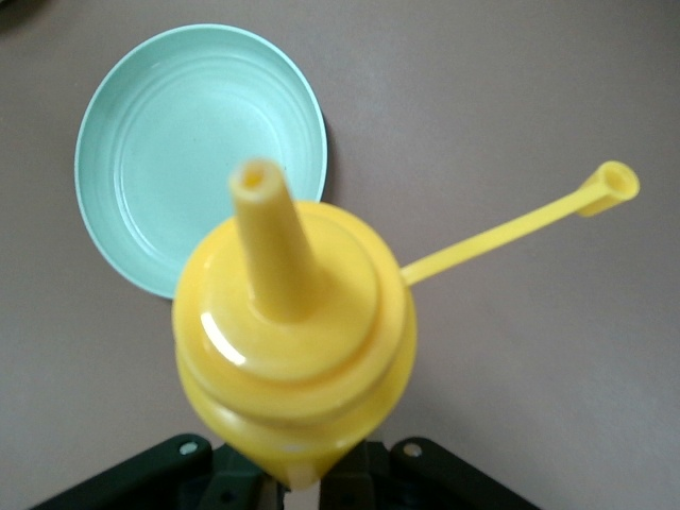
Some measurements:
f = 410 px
1. Of the two, the yellow squeeze bottle seen at [293, 340] and the spot at [83, 489], which one is farther back?
The spot at [83, 489].
2. What's the camera depth reading for the spot at [447, 53]?
About 28.5 centimeters.
3. depth of the spot at [516, 405] relative to the spot at [200, 398], how much more
About 20.0 centimeters.
4. Which is the closer of the two, the spot at [498, 254] or the spot at [281, 487]?
The spot at [281, 487].
5. Is the spot at [51, 464] more distant from the camera than 10 centimeters?
Yes.
